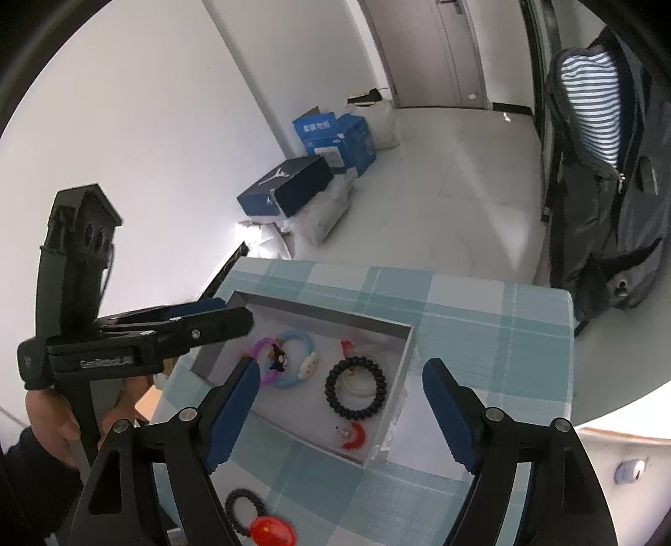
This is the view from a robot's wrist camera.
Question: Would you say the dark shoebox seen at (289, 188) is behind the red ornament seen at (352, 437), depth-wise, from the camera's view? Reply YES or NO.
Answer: YES

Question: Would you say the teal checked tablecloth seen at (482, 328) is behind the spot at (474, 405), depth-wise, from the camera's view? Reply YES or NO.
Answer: YES

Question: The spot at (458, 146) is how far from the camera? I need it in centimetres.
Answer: That's 119.5 cm.

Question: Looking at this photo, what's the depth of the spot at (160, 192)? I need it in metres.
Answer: The camera is 0.720 m from the spot at (160, 192).

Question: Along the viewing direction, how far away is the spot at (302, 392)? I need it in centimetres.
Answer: It's 22.4 cm away.

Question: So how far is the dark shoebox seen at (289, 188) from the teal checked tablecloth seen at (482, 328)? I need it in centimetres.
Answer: It's about 87.9 cm.

